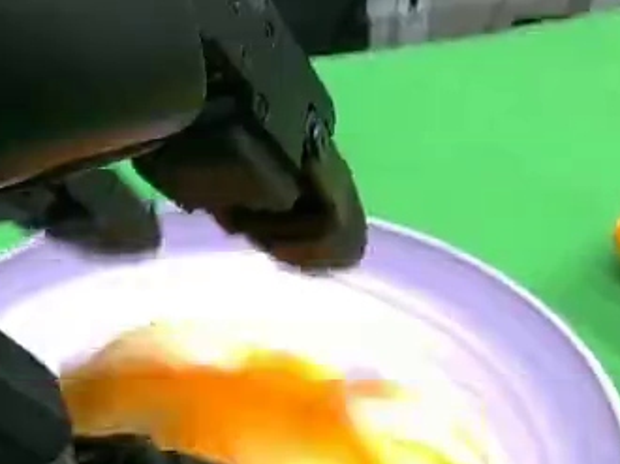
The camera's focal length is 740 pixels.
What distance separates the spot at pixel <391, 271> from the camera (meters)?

It's 0.258 m away.

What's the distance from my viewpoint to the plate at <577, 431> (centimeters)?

Maybe 19.2 cm.

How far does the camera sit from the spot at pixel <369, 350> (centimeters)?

Roughly 24.0 cm.

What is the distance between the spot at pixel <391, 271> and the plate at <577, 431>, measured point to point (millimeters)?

roughly 86 mm

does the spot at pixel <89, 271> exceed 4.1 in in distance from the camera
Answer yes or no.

yes

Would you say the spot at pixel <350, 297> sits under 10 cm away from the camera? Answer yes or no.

no

